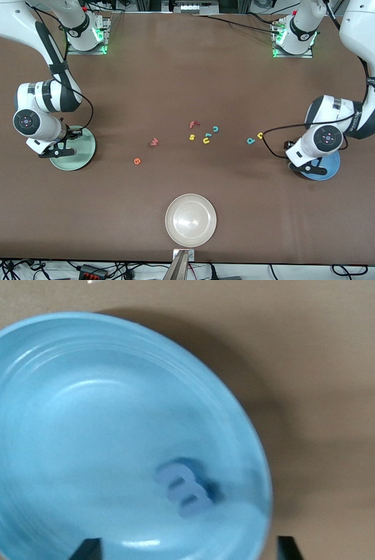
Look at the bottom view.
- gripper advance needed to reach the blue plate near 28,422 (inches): 2.4
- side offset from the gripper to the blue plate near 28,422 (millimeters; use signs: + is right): -106
